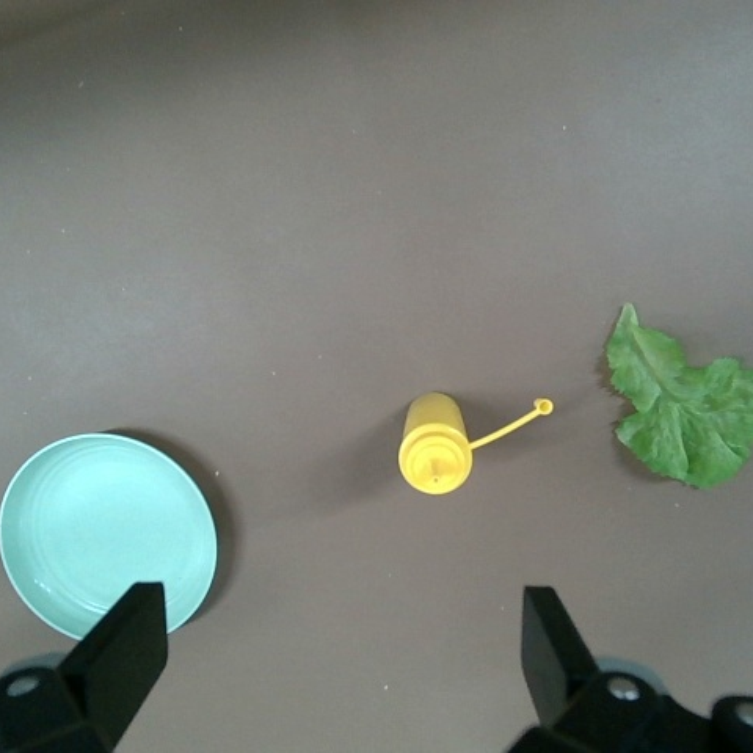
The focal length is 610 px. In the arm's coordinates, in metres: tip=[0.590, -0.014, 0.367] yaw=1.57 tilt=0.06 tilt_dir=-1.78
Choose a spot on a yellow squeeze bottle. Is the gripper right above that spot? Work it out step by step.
Yellow squeeze bottle: at (436, 451)
Where the gripper would land: (400, 403)
Gap right in the image ≈ 0.029 m
Gap up in the image ≈ -0.008 m
Image right, in the arm's axes = (cos(yaw), sin(yaw)) = (cos(1.57), sin(1.57)) = (0.001, 1.000)
Image up, in the arm's axes = (-sin(yaw), cos(yaw)) = (-1.000, 0.001)
Move = gap right × image right + gap up × image up = 0.029 × (0.001, 1.000) + (-0.008) × (-1.000, 0.001) = (0.008, 0.029) m
New position = tip + move = (0.590, -0.014) + (0.008, 0.029) = (0.598, 0.015) m
Distance to move = √(0.008² + 0.029²) = 0.030 m
Lined up (within 0.02 m)? 0.030 ≥ 0.02, so no
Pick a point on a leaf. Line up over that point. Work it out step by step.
Leaf: at (697, 422)
Where the gripper would land: (400, 403)
Gap right in the image ≈ 0.252 m
Gap up in the image ≈ -0.017 m
Image right, in the arm's axes = (cos(yaw), sin(yaw)) = (cos(1.57), sin(1.57)) = (0.001, 1.000)
Image up, in the arm's axes = (-sin(yaw), cos(yaw)) = (-1.000, 0.001)
Move = gap right × image right + gap up × image up = 0.252 × (0.001, 1.000) + (-0.017) × (-1.000, 0.001) = (0.017, 0.252) m
New position = tip + move = (0.590, -0.014) + (0.017, 0.252) = (0.607, 0.238) m
Distance to move = √(0.017² + 0.252²) = 0.253 m
Lined up already (within 0.02 m)? 0.253 ≥ 0.02, so no
